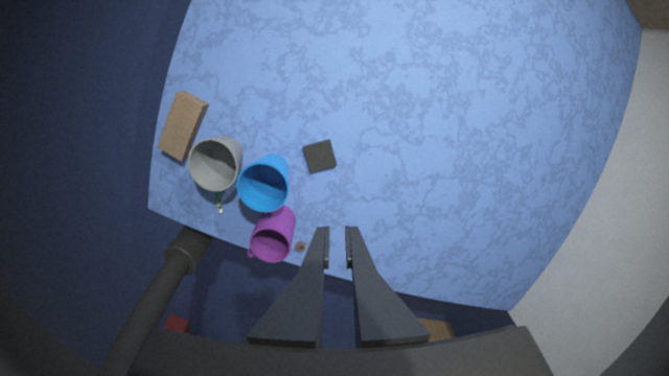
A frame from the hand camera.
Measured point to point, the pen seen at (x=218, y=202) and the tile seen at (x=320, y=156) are 22.8 cm apart.
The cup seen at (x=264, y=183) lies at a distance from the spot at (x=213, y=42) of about 28.0 cm.
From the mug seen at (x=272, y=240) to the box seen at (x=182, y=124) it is 28.4 cm.
